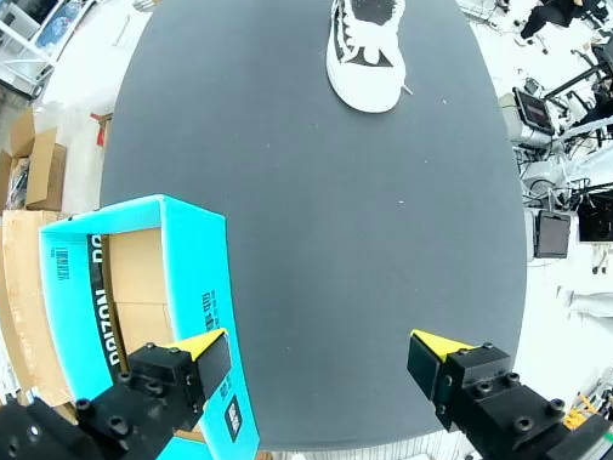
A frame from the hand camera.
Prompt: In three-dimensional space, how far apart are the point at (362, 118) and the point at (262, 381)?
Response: 38.6 cm

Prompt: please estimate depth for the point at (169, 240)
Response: 17.6 cm

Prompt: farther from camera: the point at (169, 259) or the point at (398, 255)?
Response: the point at (398, 255)

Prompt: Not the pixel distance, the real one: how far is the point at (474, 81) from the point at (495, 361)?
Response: 45.5 cm

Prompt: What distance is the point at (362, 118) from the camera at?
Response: 31.8 cm

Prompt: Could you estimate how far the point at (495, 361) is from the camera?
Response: 5.8 cm

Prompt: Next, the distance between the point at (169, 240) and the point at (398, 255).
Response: 25.9 cm

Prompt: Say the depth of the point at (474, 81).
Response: 31.7 cm

